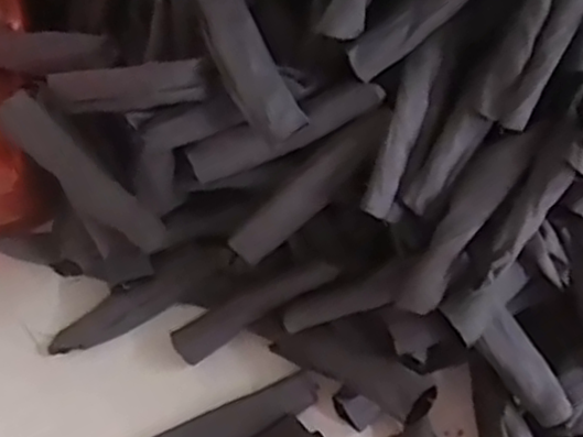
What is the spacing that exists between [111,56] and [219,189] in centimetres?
12.7

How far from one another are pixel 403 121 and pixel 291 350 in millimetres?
206

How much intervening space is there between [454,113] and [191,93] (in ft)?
0.582

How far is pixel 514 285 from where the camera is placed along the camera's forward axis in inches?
20.82

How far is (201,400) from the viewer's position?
2.001ft

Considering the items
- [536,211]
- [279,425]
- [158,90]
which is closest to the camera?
[536,211]

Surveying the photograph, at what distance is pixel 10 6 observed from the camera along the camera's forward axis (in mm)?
630

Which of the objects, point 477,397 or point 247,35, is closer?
point 247,35

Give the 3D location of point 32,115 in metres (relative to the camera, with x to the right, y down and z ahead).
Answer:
(-0.183, -0.074, 0.557)

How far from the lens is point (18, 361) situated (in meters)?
0.639

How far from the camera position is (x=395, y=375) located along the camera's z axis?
55.6 centimetres

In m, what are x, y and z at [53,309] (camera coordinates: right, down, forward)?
(-0.196, 0.075, 0.653)

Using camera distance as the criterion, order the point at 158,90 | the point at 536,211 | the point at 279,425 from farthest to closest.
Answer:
the point at 279,425 > the point at 158,90 > the point at 536,211

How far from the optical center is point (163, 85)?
1.749 feet

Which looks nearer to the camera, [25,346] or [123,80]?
[123,80]

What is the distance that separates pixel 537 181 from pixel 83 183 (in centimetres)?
31.8

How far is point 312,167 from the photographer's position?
542mm

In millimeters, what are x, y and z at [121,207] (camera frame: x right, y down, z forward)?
(-123, -8, 572)

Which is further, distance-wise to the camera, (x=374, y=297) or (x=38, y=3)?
(x=38, y=3)

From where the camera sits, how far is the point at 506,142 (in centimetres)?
48.9

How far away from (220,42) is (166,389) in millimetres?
275

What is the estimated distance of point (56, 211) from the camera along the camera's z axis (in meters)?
0.664

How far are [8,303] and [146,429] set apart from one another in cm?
16.1
